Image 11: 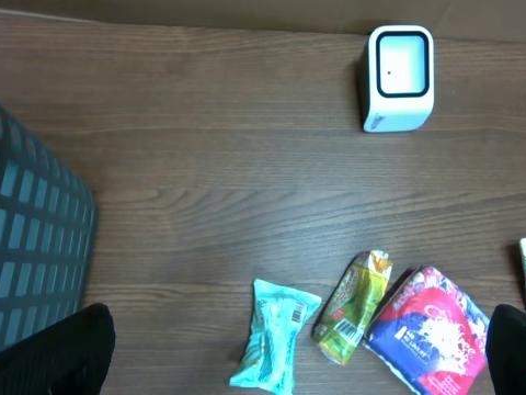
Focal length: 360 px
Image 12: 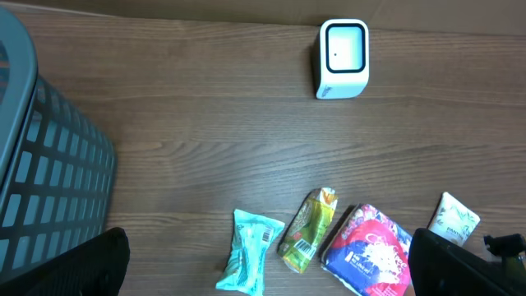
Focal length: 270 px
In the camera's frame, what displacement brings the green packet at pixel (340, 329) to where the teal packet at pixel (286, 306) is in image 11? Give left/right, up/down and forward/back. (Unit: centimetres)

left by 6.2 cm, up by 1.8 cm, forward by 2.6 cm

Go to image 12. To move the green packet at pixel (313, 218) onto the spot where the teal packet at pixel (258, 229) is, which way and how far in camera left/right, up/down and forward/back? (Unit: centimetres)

left by 8.7 cm, down by 2.0 cm, forward by 0.9 cm

